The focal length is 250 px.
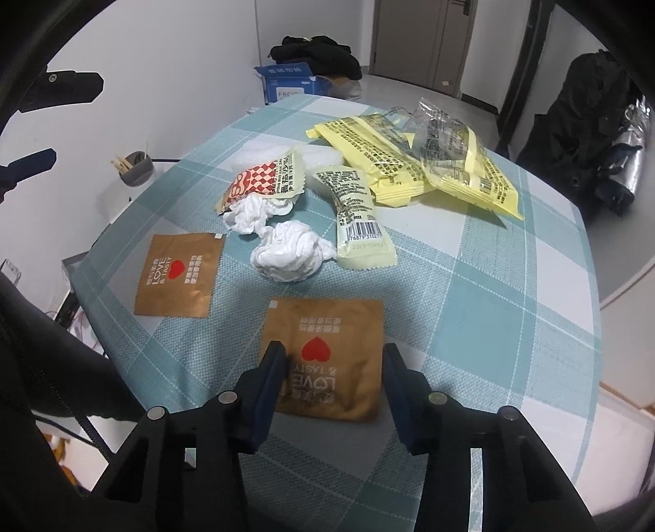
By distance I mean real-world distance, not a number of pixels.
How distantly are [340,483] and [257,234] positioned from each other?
14.2 centimetres

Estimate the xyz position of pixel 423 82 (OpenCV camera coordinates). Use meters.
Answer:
(0.796, -1.780, 1.596)

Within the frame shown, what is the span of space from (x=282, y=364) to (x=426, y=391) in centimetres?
6.0

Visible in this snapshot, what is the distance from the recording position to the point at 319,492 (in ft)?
0.281

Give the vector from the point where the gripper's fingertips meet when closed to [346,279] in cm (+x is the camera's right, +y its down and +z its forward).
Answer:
(0.6, -3.9, 1.2)

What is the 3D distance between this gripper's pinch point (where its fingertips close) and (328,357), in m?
0.021

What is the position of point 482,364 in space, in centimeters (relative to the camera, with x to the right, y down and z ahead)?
(8.1, 4.4, 11.6)

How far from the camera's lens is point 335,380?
0.106 meters

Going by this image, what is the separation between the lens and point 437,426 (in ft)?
0.210

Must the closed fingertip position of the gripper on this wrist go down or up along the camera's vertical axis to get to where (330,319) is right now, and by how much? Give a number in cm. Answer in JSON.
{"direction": "up", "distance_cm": 2.0}

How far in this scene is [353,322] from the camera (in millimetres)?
116

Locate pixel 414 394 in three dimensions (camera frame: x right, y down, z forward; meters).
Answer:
(0.028, 0.038, 0.078)

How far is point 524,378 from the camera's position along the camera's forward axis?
0.357ft

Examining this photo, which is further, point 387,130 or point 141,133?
point 141,133

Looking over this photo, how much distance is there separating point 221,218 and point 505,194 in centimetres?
20.5

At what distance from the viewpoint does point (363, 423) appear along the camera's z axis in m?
0.103

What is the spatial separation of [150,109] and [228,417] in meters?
0.980

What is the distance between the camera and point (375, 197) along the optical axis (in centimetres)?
16.7

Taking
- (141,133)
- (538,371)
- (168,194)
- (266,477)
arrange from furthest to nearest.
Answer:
(141,133) > (168,194) > (538,371) > (266,477)

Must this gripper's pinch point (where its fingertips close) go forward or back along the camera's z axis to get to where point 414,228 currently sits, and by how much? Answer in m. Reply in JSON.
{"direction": "forward", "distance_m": 0.032}

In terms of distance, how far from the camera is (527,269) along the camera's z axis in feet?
0.481

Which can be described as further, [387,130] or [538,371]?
[387,130]

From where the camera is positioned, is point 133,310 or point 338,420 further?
point 133,310

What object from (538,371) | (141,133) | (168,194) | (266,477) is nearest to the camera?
(266,477)

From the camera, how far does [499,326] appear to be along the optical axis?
12.6cm

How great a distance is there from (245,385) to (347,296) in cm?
7.3

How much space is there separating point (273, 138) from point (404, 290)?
197mm
